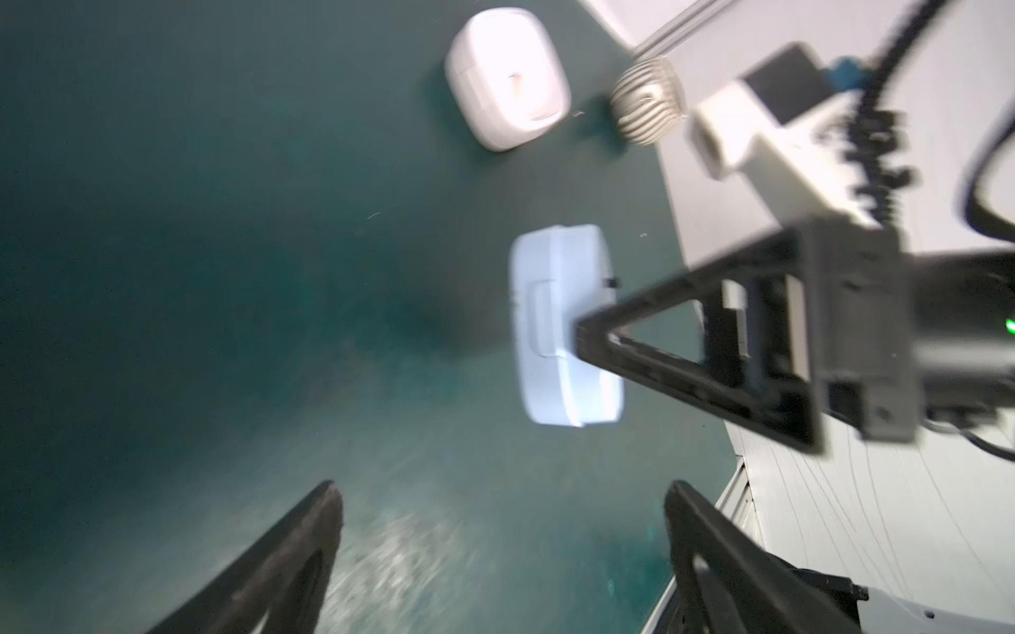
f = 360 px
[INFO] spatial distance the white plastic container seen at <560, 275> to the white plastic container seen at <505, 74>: 19.8 centimeters.
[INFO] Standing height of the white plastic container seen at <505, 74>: 4.7 centimeters.
